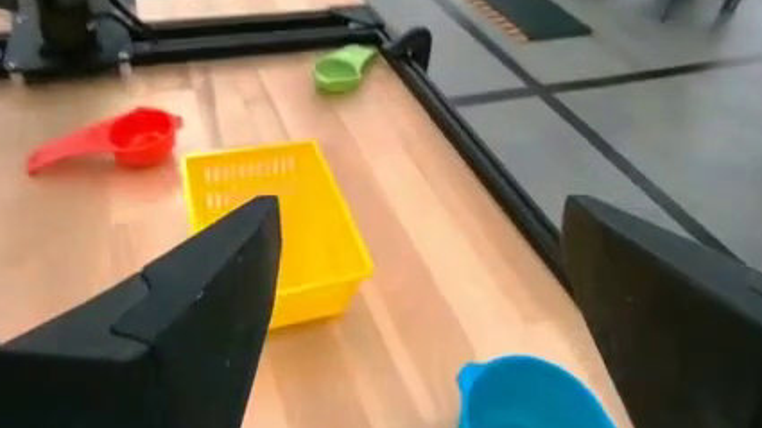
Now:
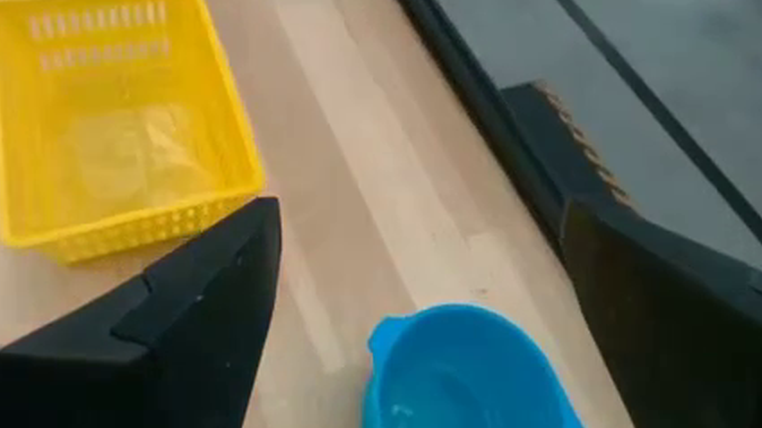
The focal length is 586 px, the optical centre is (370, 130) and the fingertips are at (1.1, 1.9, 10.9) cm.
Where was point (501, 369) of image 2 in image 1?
[560, 411]
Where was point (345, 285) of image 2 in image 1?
[434, 358]
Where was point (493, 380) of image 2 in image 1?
[556, 423]
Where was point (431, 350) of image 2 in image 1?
[504, 399]
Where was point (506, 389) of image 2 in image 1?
out of view
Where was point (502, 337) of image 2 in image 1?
[557, 382]
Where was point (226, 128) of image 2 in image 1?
[342, 237]
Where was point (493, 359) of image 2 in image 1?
[553, 405]
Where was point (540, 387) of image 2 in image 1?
[590, 420]
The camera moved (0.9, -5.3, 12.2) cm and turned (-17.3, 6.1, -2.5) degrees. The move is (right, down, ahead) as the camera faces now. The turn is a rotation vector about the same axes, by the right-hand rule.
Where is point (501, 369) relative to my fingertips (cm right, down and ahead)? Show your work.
Match in image 1: (560, 411)
Lens distortion: small
Corrected for the turn = (560, 411) rotated by (17.3, -6.1, 2.5) degrees = (472, 217)
Parallax in y = 217 - 369 = -152 px
Pixels from centre = 217 - 130 = 87 px
Depth = (focal length × move down - pixels from centre × move ahead) / parallax = (586 × (-5.3) - 87 × 12.2) / (-152) = (-3105.8 - 1061.4) / (-152) = -4167.2 / (-152) = 27.4 cm
Right of the camera = (x - centre x) × depth / focal length = (501 - 370) × 27.4 / 586 = 6.1 cm
Down from the camera = (y - centre y) × depth / focal length = (369 - 130) × 27.4 / 586 = 11.2 cm
From the fingertips = (right, down, depth) - fingertips = (6.1, 11.2, 27.4) - (1.1, 1.9, 10.9) = (5.0, 9.3, 16.5) cm
Would the fingertips close on that exact spot? no
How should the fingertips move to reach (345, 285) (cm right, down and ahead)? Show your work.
Match in image 1: (434, 358)
Lens distortion: small
Corrected for the turn = (434, 358) rotated by (17.3, -6.1, 2.5) degrees = (363, 171)
Parallax in y = 171 - 285 = -114 px
Pixels from centre = 171 - 130 = 41 px
Depth = (focal length × move down - pixels from centre × move ahead) / parallax = (586 × (-5.3) - 41 × 12.2) / (-114) = (-3105.8 - 500.2) / (-114) = -3606 / (-114) = 31.6 cm
Right of the camera = (x - centre x) × depth / focal length = (345 - 370) × 31.6 / 586 = -1.3 cm
Down from the camera = (y - centre y) × depth / focal length = (285 - 130) × 31.6 / 586 = 8.4 cm
From the fingertips = (right, down, depth) - fingertips = (-1.3, 8.4, 31.6) - (1.1, 1.9, 10.9) = (-2.4, 6.5, 20.7) cm
Would the fingertips close on that exact spot? no
